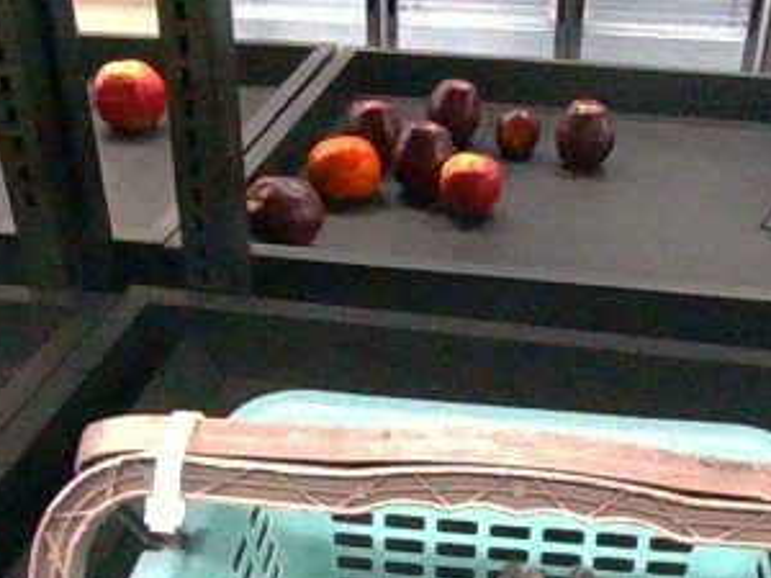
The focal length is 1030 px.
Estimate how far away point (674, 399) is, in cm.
82.6
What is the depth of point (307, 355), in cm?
86.5
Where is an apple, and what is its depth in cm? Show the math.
Pixel: (471, 175)
Edges: (471, 152), (471, 217)
Size in pixels = 217 − 152 = 65 px
Actual size ≈ 7.6 cm
Distance from the camera = focal length × actual size / size in pixels = 1030 × 7.6 / 65 = 120.4 cm
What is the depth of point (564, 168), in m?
1.376
